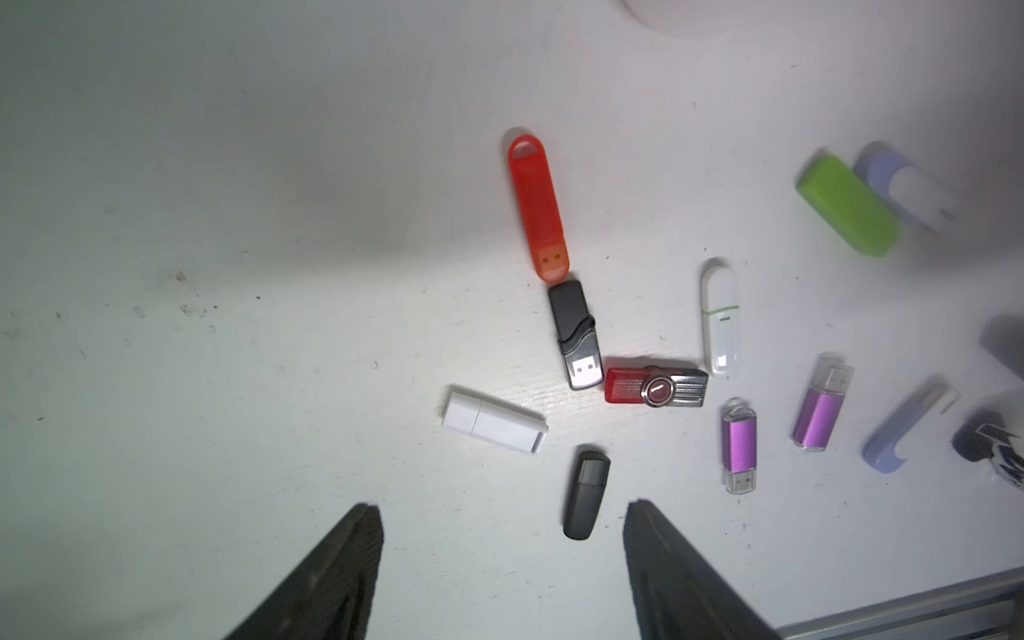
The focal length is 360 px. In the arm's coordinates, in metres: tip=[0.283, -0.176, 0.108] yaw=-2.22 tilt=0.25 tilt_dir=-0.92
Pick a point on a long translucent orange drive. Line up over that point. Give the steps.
Long translucent orange drive: at (536, 205)
Going straight down, the gripper lands at: (496, 372)
Error right in the image: about 0.020 m
Error up in the image: about 0.080 m
Image right, in the arm's axes = (cos(yaw), sin(yaw)) = (cos(-2.22), sin(-2.22)) = (-0.605, -0.797)
Image up, in the arm's axes = (-sin(yaw), cos(yaw)) = (0.797, -0.605)
Move = error right * image right + error up * image up = 0.020 * (-0.605, -0.797) + 0.080 * (0.797, -0.605) = (0.052, -0.064) m
Target = tip + move = (0.283, -0.176) + (0.052, -0.064) = (0.335, -0.240) m
Distance to move = sqrt(0.052^2 + (-0.064)^2) = 0.082 m
Lined up before moving (within 0.02 m)? 0.082 >= 0.02, so no
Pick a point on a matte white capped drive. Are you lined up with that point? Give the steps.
Matte white capped drive: at (492, 422)
Going straight down, the gripper lands at: (496, 372)
Error right in the image: about -0.003 m
Error up in the image: about -0.024 m
Image right, in the arm's axes = (cos(yaw), sin(yaw)) = (cos(-2.22), sin(-2.22)) = (-0.605, -0.797)
Image up, in the arm's axes = (-sin(yaw), cos(yaw)) = (0.797, -0.605)
Move = error right * image right + error up * image up = -0.003 * (-0.605, -0.797) + (-0.024) * (0.797, -0.605) = (-0.017, 0.017) m
Target = tip + move = (0.283, -0.176) + (-0.017, 0.017) = (0.266, -0.159) m
Distance to move = sqrt((-0.017)^2 + 0.017^2) = 0.024 m
Lined up (within 0.02 m)? 0.024 >= 0.02, so no
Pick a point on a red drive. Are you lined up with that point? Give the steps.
Red drive: at (657, 386)
Going straight down, the gripper lands at: (496, 372)
Error right in the image: about 0.083 m
Error up in the image: about -0.006 m
Image right, in the arm's axes = (cos(yaw), sin(yaw)) = (cos(-2.22), sin(-2.22)) = (-0.605, -0.797)
Image up, in the arm's axes = (-sin(yaw), cos(yaw)) = (0.797, -0.605)
Move = error right * image right + error up * image up = 0.083 * (-0.605, -0.797) + (-0.006) * (0.797, -0.605) = (-0.055, -0.063) m
Target = tip + move = (0.283, -0.176) + (-0.055, -0.063) = (0.228, -0.239) m
Distance to move = sqrt((-0.055)^2 + (-0.063)^2) = 0.084 m
Lined up (within 0.02 m)? 0.084 >= 0.02, so no
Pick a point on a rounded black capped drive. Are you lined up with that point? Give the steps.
Rounded black capped drive: at (586, 492)
Going straight down, the gripper lands at: (496, 372)
Error right in the image: about 0.050 m
Error up in the image: about -0.068 m
Image right, in the arm's axes = (cos(yaw), sin(yaw)) = (cos(-2.22), sin(-2.22)) = (-0.605, -0.797)
Image up, in the arm's axes = (-sin(yaw), cos(yaw)) = (0.797, -0.605)
Move = error right * image right + error up * image up = 0.050 * (-0.605, -0.797) + (-0.068) * (0.797, -0.605) = (-0.084, 0.001) m
Target = tip + move = (0.283, -0.176) + (-0.084, 0.001) = (0.199, -0.175) m
Distance to move = sqrt((-0.084)^2 + 0.001^2) = 0.084 m
Lined up (within 0.02 m)? 0.084 >= 0.02, so no
